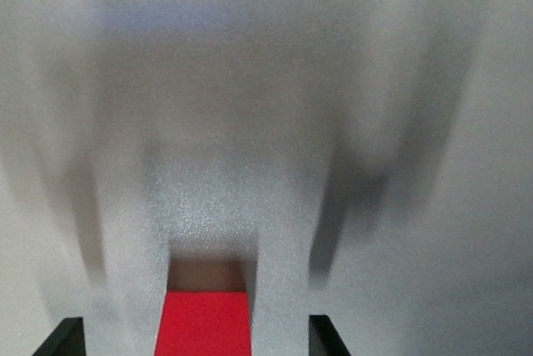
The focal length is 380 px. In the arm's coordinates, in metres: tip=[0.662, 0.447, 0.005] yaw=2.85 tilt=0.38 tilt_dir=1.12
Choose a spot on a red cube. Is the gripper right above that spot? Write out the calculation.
Red cube: pixel (203, 344)
Spot straight below the gripper: (196, 322)
Offset right in the image ≈ 0.005 m
Offset up in the image ≈ 0.011 m, after correcting for the viewing angle (in raw pixels, the point is below the landing spot)
Image right, in the arm's axes = (cos(yaw), sin(yaw)) = (cos(2.85), sin(2.85)) = (-0.958, 0.287)
Image up, in the arm's axes = (-sin(yaw), cos(yaw)) = (-0.287, -0.958)
Move = offset right · image right + offset up · image up = 0.005 · (-0.958, 0.287) + 0.011 · (-0.287, -0.958) = (-0.008, -0.009) m
New position = tip + move = (0.662, 0.447) + (-0.008, -0.009) = (0.654, 0.438) m
Length of the move = √((-0.008)² + (-0.009)²) = 0.012 m
Lined up (within 0.02 m)? 0.012 < 0.02, so yes
